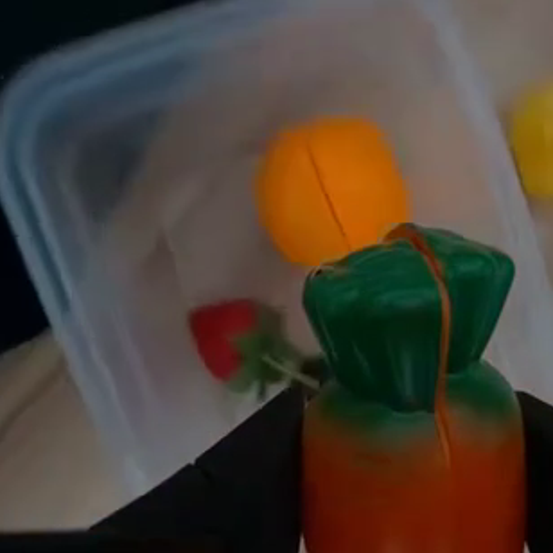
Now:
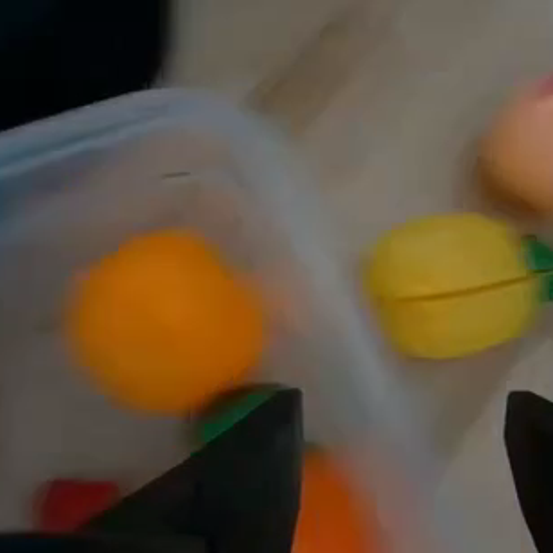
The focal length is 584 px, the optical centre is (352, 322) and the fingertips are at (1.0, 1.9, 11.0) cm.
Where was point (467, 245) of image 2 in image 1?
out of view
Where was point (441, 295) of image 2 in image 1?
out of view
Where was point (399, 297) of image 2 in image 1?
[552, 139]
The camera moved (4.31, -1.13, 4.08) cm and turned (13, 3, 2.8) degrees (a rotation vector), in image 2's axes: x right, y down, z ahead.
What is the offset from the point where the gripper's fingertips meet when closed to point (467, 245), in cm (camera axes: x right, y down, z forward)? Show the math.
Match in image 1: out of view, so can't triangulate
Depth by eye ~ 18.9 cm
Right of the camera = (x - centre x) * depth / focal length = (467 - 352) * 18.9 / 584 = 3.7 cm
Down from the camera = (y - centre y) * depth / focal length = (245 - 322) * 18.9 / 584 = -2.5 cm
From the fingertips = (right, down, depth) - fingertips = (3.7, -2.5, 18.9) - (1.0, 1.9, 11.0) = (2.7, -4.4, 7.9) cm
Is that point where the fingertips would close? no
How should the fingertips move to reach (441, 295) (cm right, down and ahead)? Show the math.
Match in image 1: out of view, so can't triangulate
Depth by eye ~ 18.3 cm
Right of the camera = (x - centre x) * depth / focal length = (441 - 352) * 18.3 / 584 = 2.8 cm
Down from the camera = (y - centre y) * depth / focal length = (295 - 322) * 18.3 / 584 = -0.8 cm
From the fingertips = (right, down, depth) - fingertips = (2.8, -0.8, 18.3) - (1.0, 1.9, 11.0) = (1.8, -2.7, 7.3) cm
Is that point where the fingertips would close? no
